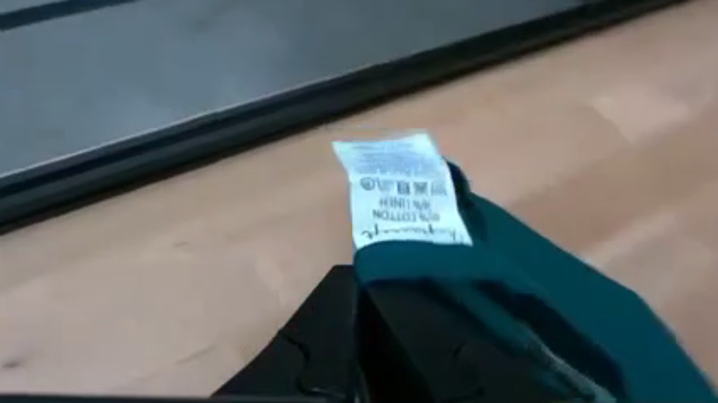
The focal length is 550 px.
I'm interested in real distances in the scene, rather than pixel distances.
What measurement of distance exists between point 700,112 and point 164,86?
1.240 metres

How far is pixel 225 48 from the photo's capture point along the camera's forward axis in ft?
5.010

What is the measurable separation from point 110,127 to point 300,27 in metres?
0.669

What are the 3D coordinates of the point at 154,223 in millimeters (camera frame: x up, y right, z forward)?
(-12, -111, 285)

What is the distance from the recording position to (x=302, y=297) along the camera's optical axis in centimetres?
28.2

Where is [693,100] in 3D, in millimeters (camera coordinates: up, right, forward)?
(81, 264, 459)

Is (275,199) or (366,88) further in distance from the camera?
(366,88)

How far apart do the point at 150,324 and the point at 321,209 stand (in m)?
0.113

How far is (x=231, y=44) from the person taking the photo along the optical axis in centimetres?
153.7

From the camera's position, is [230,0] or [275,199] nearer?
[275,199]

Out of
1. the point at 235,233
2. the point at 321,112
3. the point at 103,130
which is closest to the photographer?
the point at 235,233

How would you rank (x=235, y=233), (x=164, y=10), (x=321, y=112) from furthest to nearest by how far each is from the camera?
(x=164, y=10), (x=321, y=112), (x=235, y=233)

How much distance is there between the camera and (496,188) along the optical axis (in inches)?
14.03

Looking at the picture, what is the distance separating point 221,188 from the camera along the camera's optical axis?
30.8 centimetres

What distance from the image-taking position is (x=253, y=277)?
0.282m

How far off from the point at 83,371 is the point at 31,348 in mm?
27

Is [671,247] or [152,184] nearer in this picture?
[152,184]

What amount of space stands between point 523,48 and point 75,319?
1.198ft

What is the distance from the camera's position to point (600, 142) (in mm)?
405

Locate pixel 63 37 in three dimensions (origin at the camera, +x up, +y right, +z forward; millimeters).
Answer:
(449, -811, 1409)

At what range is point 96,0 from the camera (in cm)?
149.4

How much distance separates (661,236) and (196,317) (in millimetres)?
292

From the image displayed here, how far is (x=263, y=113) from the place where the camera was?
33.1 centimetres
